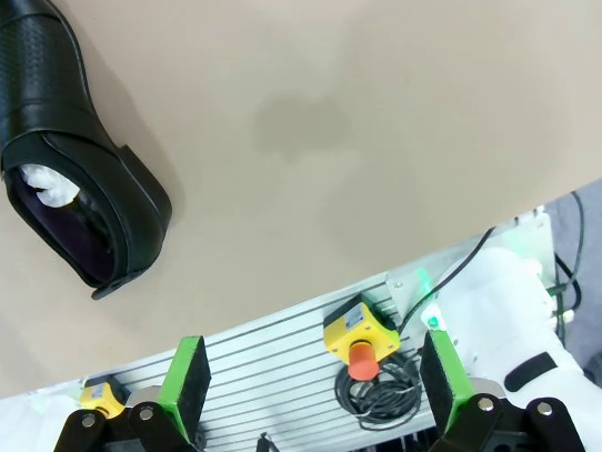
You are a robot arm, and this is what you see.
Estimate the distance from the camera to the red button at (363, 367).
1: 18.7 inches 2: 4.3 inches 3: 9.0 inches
1

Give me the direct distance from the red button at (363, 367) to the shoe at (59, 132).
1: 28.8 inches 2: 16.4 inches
2

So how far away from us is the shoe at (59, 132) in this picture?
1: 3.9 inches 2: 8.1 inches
2

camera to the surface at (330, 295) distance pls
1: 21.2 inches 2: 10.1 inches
1

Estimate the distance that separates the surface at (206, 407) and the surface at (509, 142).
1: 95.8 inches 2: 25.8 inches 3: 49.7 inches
2

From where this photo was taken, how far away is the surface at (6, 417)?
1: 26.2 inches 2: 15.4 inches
1

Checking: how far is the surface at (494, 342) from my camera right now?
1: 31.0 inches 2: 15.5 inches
2

